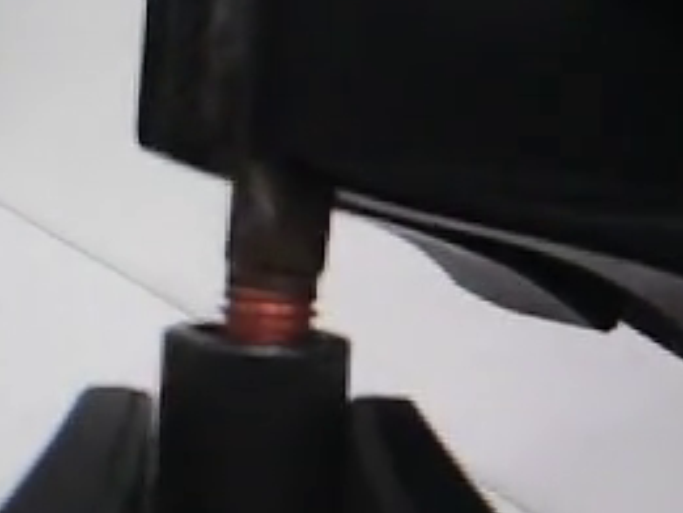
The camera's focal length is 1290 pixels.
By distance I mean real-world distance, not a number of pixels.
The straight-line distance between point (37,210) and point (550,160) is 0.751 m.
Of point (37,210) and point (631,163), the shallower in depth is point (631,163).
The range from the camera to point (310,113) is 0.107 m.
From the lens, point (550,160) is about 0.109 m away.
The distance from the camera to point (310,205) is 0.110 m.
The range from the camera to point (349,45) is 0.106 m.
